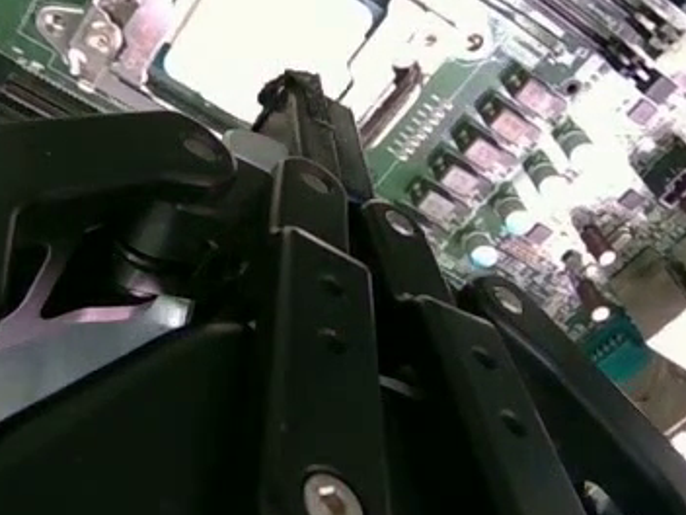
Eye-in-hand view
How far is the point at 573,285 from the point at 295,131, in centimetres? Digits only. 14.7
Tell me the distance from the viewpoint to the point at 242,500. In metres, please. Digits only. 0.068
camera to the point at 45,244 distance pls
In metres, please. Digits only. 0.093
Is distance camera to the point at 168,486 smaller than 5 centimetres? Nope
